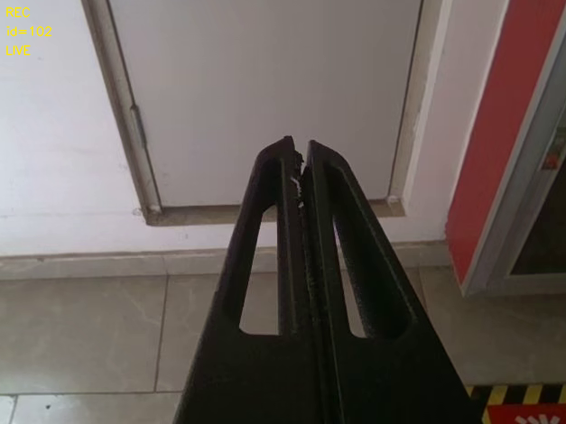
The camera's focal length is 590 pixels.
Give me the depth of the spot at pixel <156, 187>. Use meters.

Maybe 1.270 meters.

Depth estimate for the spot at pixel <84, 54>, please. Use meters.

Depth: 0.959 meters.

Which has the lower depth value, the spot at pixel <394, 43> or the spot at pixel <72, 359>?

The spot at pixel <394, 43> is the nearer one.

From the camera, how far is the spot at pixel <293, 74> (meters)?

It's 1.052 meters away.

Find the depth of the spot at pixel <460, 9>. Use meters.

About 0.930 meters.

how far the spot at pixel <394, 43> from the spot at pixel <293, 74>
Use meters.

Looks like 0.184 meters.

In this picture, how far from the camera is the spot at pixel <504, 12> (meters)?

It's 0.933 meters away.

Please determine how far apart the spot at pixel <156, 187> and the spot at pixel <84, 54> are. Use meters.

Just about 0.379 meters.

